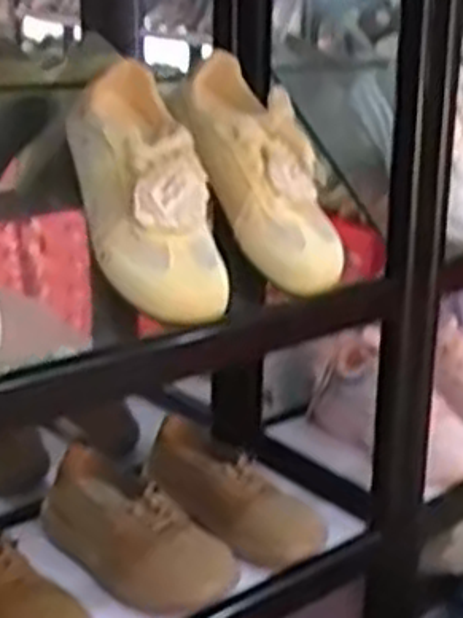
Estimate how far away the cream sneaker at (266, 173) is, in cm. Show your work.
Opposite edges: (206, 57), (324, 290)
Physical size across the view ≈ 23.2 cm
Apparent size = √((324 - 206)² + (290 - 57)²) = 261 px
Focal length ≈ 1030 px
Distance = focal length · physical size / apparent size = 1030 · 23.2 / 261 = 91.6 cm
